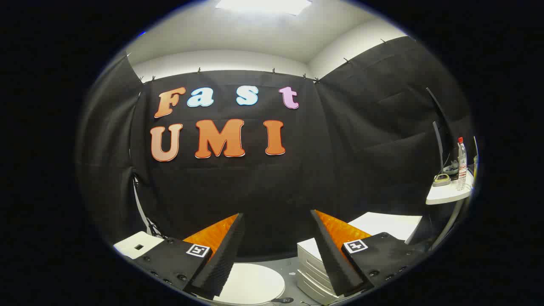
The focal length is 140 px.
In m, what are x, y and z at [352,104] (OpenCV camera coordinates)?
(0.745, -0.604, 1.107)

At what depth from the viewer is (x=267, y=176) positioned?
3.762ft

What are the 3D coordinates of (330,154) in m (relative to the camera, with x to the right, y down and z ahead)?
(0.554, -0.053, 1.338)

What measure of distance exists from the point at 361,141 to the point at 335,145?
0.999 ft

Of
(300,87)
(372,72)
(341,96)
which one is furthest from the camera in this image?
(300,87)

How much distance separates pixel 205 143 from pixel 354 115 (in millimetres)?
1346

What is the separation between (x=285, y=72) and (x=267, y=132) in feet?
3.625

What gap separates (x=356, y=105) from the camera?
1.075 metres

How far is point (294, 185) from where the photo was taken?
1.203 m

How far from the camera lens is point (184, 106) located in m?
0.970

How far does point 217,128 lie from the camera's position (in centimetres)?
105.7

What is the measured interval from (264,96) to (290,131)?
490mm

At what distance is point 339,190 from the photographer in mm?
1265

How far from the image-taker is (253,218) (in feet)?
3.518

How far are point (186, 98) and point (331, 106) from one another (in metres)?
1.488

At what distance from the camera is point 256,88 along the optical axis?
1.248 metres

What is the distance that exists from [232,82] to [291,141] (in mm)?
928

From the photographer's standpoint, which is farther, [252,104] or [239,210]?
[252,104]

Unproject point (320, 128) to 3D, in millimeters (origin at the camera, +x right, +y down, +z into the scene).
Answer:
(461, -363, 1362)

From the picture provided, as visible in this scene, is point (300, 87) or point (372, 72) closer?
point (372, 72)

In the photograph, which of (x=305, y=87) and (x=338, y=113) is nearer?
(x=338, y=113)

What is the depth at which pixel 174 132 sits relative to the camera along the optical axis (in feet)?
3.018

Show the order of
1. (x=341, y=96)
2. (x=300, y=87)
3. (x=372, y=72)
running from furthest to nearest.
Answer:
(x=300, y=87) > (x=341, y=96) > (x=372, y=72)
